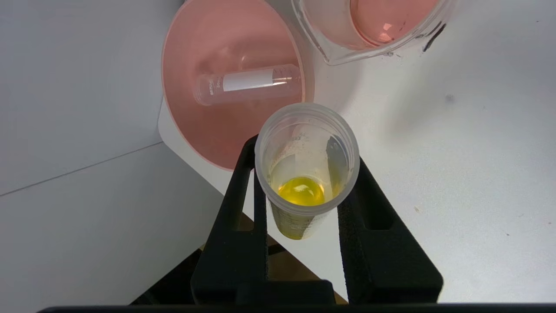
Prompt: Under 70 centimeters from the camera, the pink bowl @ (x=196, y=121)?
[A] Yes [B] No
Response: A

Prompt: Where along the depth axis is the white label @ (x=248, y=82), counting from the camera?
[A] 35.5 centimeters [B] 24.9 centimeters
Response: B

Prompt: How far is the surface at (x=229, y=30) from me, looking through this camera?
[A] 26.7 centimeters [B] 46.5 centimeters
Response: A

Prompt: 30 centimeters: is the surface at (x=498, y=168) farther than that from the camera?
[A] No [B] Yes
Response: A

